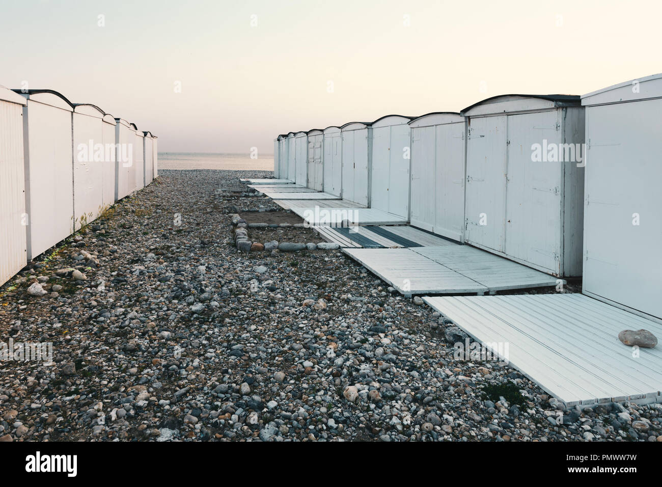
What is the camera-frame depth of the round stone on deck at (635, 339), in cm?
434.8
